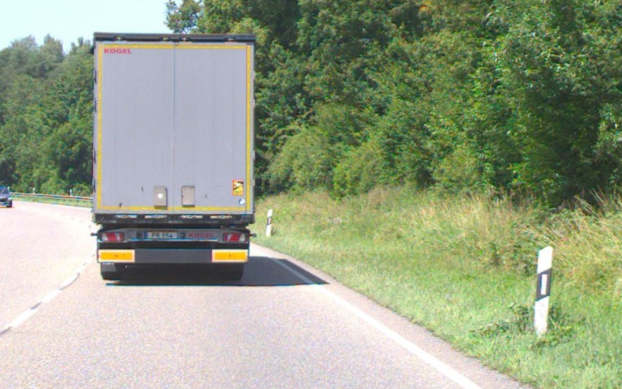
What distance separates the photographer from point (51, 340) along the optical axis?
75.7 ft

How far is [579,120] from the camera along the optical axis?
43282 millimetres

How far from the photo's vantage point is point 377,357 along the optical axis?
69.2ft

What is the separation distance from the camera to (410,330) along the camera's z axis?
2522 cm

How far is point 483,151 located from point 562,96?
16.8 meters

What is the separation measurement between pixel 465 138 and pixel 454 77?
5.91 metres

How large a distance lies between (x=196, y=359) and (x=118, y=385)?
2575mm

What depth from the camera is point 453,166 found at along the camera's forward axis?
70.8 m

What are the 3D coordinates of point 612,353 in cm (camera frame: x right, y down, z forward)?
(232, 121, 1817)

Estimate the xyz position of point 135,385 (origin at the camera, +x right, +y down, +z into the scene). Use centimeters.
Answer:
(-135, 145, 1791)

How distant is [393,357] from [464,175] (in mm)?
45122

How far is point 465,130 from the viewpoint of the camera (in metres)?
65.9

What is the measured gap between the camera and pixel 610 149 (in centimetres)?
4297

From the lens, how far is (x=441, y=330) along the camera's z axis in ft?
83.4

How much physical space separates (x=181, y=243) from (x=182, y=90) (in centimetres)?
263

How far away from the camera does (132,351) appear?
21244 mm

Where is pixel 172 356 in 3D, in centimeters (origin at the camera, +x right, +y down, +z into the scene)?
(-124, 145, 2110)
